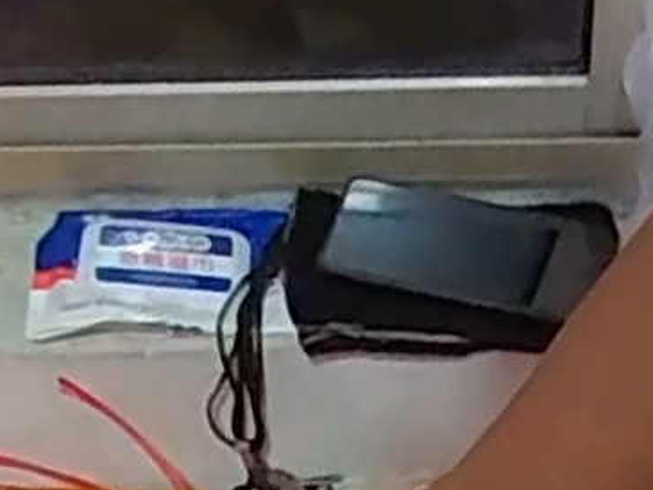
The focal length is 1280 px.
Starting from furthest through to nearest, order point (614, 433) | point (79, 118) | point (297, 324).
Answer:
point (79, 118)
point (297, 324)
point (614, 433)

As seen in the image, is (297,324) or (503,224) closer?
(297,324)

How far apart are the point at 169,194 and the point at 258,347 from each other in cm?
12.4

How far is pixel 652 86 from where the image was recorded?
66.2 centimetres

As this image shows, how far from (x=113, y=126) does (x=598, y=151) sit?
0.293m

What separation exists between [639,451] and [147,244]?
1.400 ft

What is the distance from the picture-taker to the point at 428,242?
813 millimetres

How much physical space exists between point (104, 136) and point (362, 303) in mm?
201

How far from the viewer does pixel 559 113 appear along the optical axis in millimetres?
733

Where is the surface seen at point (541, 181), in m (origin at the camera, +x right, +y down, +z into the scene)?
(0.129, -0.038, 0.764)

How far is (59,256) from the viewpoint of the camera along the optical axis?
775 millimetres

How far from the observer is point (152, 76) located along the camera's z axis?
2.558 feet

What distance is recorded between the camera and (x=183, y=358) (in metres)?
0.754

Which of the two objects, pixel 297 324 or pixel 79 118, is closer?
pixel 297 324

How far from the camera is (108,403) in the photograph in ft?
2.572

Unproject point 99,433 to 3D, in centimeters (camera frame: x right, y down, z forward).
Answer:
(-13.9, 11.6, 80.1)

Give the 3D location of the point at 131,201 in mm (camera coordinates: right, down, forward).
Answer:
(-120, -27, 801)

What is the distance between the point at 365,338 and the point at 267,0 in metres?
0.483

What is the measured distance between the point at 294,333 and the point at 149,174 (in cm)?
14.7

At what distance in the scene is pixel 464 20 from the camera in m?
1.323

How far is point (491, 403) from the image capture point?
762 mm

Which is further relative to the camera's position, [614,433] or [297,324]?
[297,324]

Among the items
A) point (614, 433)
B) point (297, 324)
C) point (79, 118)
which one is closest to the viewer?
point (614, 433)
